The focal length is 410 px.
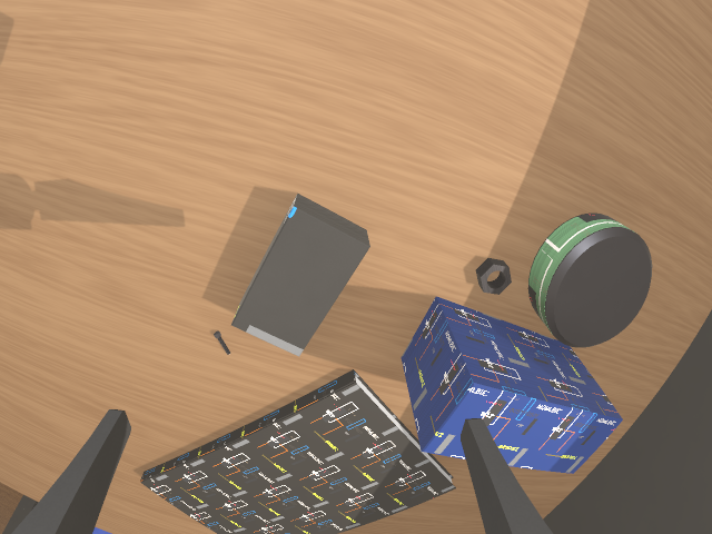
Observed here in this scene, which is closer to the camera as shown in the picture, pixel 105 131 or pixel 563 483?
pixel 105 131

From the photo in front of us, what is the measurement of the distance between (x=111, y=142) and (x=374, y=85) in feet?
0.51

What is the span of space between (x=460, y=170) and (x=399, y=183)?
0.04 metres

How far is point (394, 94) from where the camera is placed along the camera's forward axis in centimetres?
20.5

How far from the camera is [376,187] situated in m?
0.23

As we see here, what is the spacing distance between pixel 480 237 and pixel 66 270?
0.28 meters

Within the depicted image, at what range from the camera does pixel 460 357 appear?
0.20 m

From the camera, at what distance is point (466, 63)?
19.9cm

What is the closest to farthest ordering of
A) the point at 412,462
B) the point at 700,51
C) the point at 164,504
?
the point at 700,51
the point at 412,462
the point at 164,504

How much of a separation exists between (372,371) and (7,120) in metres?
0.31

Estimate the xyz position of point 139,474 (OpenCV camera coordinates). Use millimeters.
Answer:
(-210, 205, 330)

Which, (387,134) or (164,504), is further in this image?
(164,504)

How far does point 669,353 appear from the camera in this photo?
0.30 metres

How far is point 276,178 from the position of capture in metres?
0.22

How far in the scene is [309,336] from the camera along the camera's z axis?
0.23 m

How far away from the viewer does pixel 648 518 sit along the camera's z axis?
1.220 ft

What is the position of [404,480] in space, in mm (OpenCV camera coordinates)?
(43, 181, 318)
